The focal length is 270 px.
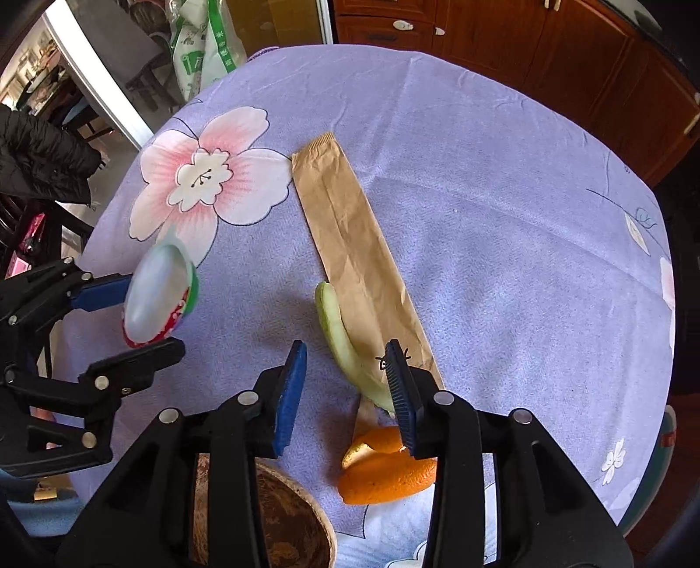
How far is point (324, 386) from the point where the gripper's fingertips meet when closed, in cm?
2.3

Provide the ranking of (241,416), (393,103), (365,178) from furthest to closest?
(393,103)
(365,178)
(241,416)

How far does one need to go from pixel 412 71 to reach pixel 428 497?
0.358 m

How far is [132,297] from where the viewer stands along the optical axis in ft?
0.395

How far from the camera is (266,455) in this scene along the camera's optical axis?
63mm

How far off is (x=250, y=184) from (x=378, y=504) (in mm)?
223

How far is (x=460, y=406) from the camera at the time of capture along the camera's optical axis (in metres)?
0.071

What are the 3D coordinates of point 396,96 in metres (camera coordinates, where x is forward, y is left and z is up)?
(0.199, -0.045, 0.168)

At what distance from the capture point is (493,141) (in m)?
0.176

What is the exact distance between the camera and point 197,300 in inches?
6.04

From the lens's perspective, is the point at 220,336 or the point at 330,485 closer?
the point at 330,485

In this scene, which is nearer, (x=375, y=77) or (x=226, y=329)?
(x=226, y=329)

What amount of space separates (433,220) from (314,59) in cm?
25.1

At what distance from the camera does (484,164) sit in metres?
0.169

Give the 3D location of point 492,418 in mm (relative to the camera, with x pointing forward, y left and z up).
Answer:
(70, -48, -45)

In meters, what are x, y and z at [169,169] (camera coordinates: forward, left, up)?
(0.192, 0.162, 0.103)

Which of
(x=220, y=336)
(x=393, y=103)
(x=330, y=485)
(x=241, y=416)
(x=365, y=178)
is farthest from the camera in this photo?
(x=393, y=103)

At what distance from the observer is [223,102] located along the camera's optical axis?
21.6 cm

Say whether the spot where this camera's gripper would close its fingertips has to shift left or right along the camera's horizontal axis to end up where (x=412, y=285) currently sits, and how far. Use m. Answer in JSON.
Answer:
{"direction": "right", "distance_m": 0.036}

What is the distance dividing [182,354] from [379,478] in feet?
0.374

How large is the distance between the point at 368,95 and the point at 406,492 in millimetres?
289

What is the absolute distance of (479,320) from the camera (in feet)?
0.451

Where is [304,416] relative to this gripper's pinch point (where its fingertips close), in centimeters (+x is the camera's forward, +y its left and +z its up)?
(0.0, 2.3, -3.5)

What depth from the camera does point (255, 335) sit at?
144mm

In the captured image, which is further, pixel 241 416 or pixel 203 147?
pixel 203 147

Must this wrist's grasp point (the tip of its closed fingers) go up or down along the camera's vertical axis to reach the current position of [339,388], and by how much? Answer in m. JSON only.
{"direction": "down", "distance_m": 0.019}

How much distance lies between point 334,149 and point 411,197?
0.219ft
